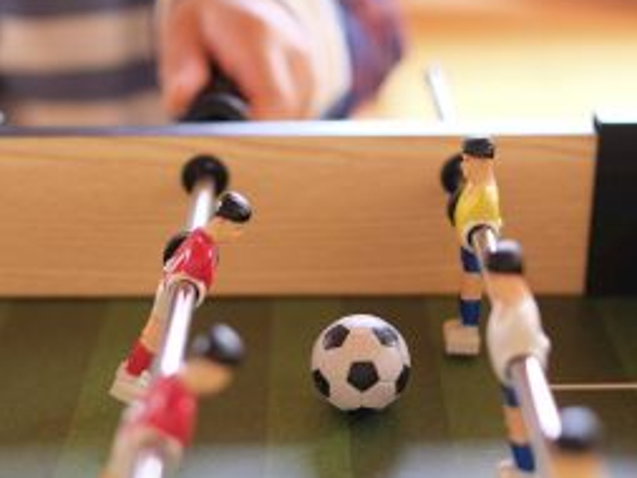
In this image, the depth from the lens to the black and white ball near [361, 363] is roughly 0.63 m.
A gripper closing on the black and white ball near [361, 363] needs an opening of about 0.03 m.
